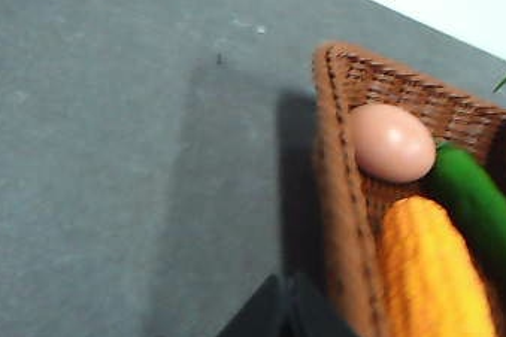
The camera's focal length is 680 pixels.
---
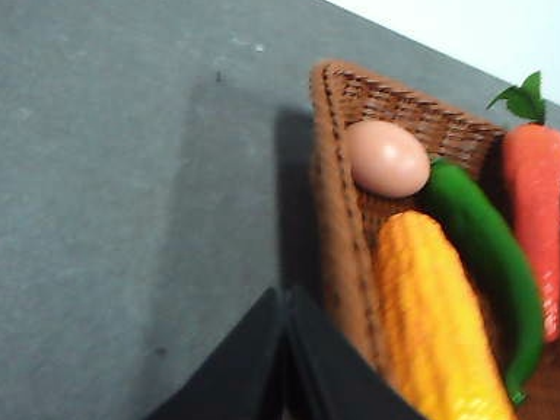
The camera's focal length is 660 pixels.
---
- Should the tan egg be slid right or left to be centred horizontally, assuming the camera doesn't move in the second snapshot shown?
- Left.
